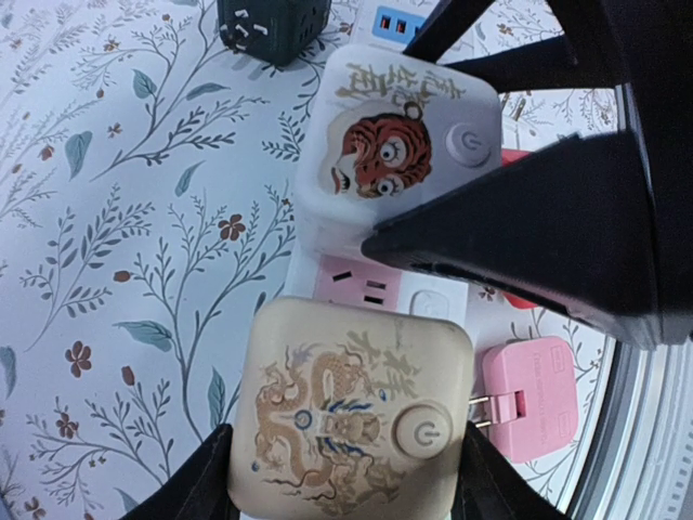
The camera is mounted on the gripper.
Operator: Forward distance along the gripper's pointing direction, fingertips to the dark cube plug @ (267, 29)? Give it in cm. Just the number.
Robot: 16.6
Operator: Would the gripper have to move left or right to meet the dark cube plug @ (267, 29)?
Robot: left
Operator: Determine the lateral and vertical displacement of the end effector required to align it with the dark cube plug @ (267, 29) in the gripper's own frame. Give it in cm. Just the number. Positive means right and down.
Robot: -4.6, -12.9
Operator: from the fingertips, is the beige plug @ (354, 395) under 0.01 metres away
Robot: nope
